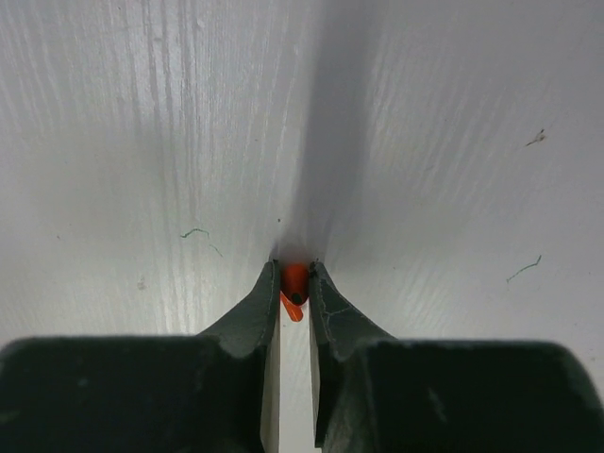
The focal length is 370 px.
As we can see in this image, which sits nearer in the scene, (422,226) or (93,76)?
(93,76)

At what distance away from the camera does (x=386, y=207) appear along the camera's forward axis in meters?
0.134

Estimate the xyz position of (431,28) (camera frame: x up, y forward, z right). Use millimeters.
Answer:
(55, 101, 36)

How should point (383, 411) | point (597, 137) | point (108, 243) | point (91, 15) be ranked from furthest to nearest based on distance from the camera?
point (108, 243), point (597, 137), point (91, 15), point (383, 411)

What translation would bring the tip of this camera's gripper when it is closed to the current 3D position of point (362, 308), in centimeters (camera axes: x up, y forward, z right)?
(-1.9, 1.5, 2.9)

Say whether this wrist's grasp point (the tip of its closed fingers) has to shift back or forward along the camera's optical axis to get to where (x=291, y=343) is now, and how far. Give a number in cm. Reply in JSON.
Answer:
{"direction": "forward", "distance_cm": 2.9}

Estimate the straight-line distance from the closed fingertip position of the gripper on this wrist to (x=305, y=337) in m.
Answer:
0.044

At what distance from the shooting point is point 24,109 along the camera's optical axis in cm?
11.2

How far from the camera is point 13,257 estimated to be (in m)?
0.146

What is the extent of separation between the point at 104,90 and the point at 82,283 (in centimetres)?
8.6

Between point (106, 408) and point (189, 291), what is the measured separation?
131 mm

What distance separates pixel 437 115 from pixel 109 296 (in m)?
0.149

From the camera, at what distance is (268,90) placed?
11.0 centimetres

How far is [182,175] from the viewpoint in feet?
0.413

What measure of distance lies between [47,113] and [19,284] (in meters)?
0.083

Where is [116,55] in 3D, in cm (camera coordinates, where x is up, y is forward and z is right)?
(4.9, 10.4, -5.3)

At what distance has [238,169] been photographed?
0.410 feet

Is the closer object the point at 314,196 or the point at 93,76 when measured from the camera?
the point at 93,76

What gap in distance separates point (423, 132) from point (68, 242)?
0.137 metres

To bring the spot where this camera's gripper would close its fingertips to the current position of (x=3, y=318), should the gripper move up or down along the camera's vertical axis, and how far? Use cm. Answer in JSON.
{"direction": "down", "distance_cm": 2.4}

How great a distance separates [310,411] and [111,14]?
0.210 meters

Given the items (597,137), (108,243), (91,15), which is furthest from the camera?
(108,243)

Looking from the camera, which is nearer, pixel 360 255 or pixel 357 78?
pixel 357 78

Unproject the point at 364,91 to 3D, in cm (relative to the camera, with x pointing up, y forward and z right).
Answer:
(4.1, 11.1, 1.9)

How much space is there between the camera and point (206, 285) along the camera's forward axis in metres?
0.155

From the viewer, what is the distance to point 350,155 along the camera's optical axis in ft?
0.402

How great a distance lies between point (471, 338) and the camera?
0.596 ft
